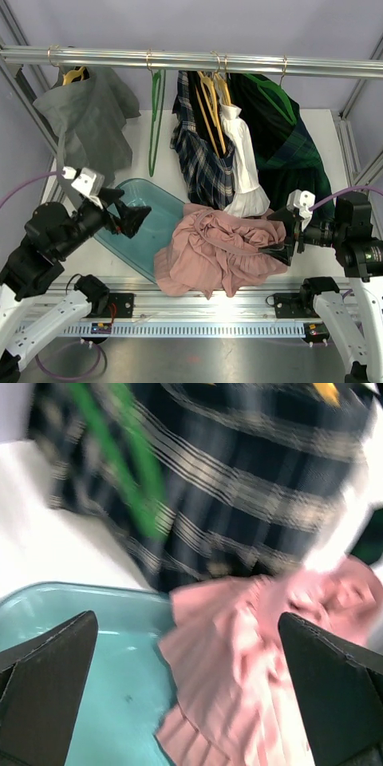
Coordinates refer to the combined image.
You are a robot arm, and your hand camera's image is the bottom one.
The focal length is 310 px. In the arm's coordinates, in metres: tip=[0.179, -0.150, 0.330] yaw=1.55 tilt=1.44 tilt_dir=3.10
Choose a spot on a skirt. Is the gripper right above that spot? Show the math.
Skirt: pixel (257, 662)
Going straight down, the gripper lands at: (138, 719)
Error right in the image: about 0.105 m
Error up in the image: about 0.035 m
Image right, in the arm's axes = (cos(yaw), sin(yaw)) = (cos(1.55), sin(1.55)) = (0.021, 1.000)
Image up, in the arm's axes = (-sin(yaw), cos(yaw)) = (-1.000, 0.021)
Move = error right * image right + error up * image up = 0.105 * (0.021, 1.000) + 0.035 * (-1.000, 0.021) = (-0.033, 0.106) m
Target = tip + move = (0.179, -0.150) + (-0.033, 0.106) = (0.146, -0.044) m
Length of the move = sqrt((-0.033)^2 + 0.106^2) = 0.111 m
Lined up (within 0.02 m)? 0.111 >= 0.02, so no
